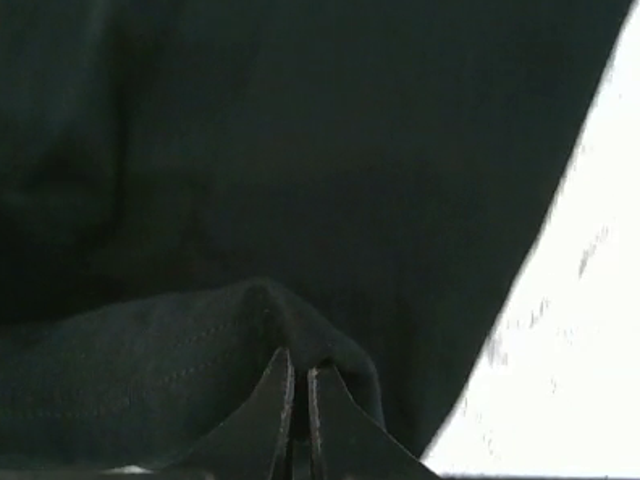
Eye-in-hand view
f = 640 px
1. I'd like the distance from the camera to the surface at (x=396, y=2). A rough figure will do. Write numbers in words.
Twenty-four centimetres.
2. Depth estimate for the surface at (x=105, y=199), please. A rough figure will do. Write numbers in words.
Twenty-eight centimetres.
3. The surface at (x=50, y=52) and the surface at (x=217, y=314): distance? A rough figure will do. Write numbers in words.
Seventeen centimetres.
